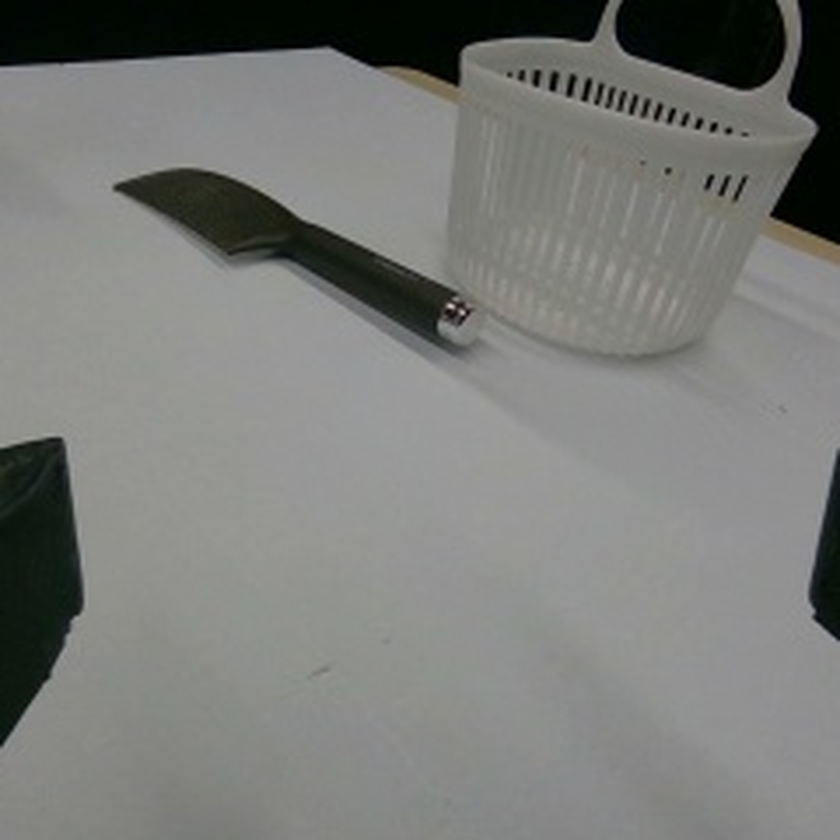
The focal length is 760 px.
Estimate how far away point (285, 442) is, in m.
0.249
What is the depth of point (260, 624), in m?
0.192
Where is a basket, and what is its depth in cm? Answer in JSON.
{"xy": [621, 194], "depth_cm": 26.0}
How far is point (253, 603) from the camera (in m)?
0.197
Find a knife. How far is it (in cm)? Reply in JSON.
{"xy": [295, 239], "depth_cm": 34.5}
